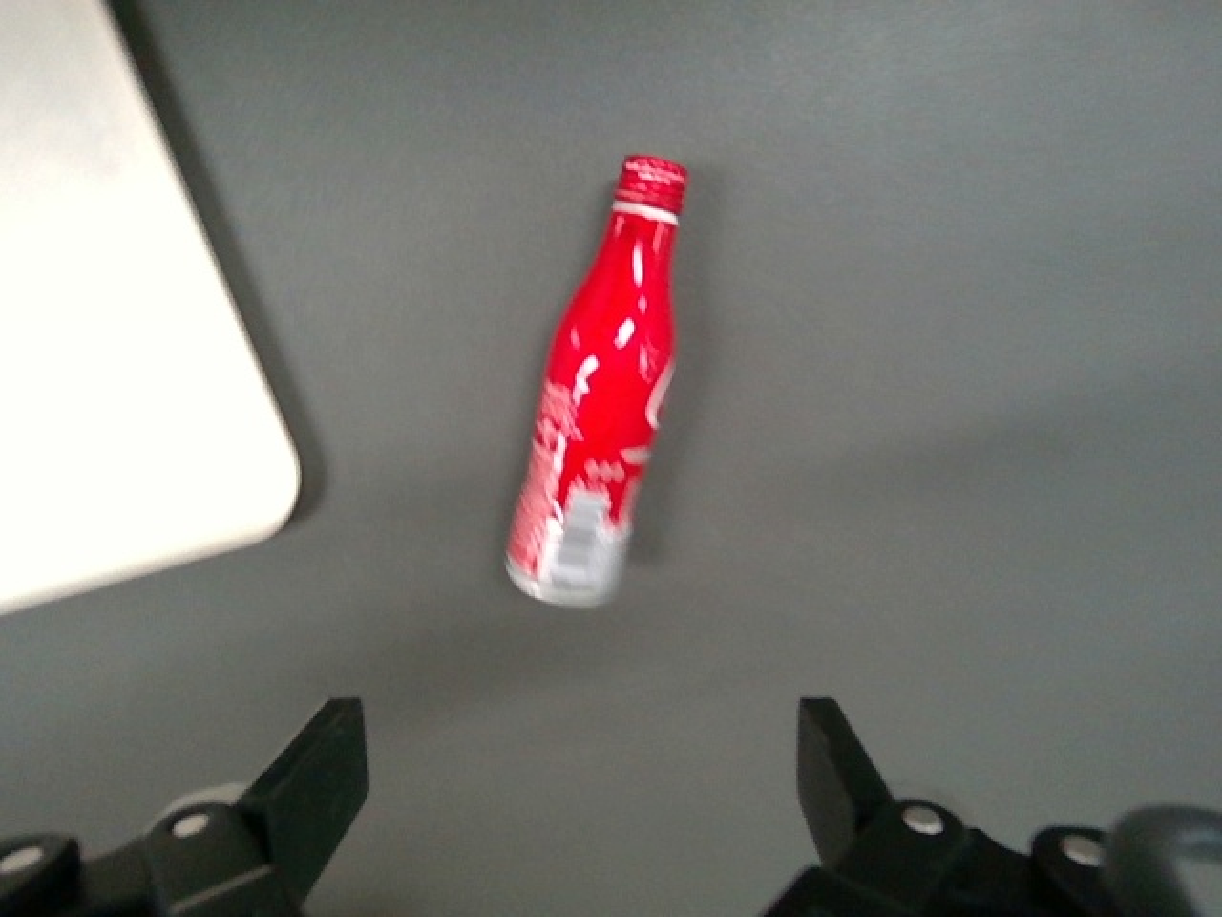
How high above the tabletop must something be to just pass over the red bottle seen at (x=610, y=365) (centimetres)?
Around 4.8 cm.
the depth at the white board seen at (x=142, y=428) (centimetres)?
Around 34.4 cm.
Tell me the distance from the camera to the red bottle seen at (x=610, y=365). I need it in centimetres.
Around 29.4 cm.
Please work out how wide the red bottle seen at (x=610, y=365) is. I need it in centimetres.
Around 5.0 cm.
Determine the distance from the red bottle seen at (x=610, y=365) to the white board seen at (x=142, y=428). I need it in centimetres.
Around 22.8 cm.
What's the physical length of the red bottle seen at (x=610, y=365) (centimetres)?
Around 18.9 cm.
